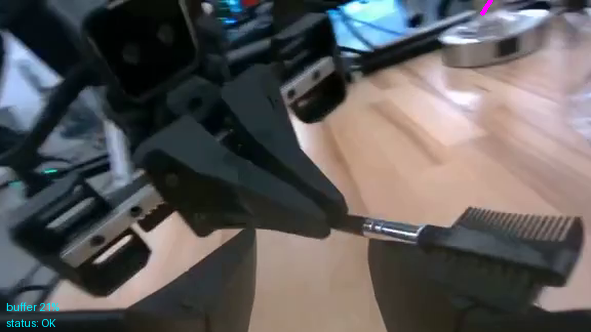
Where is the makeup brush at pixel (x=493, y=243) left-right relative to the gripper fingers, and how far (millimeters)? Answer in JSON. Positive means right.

{"right_mm": 49}

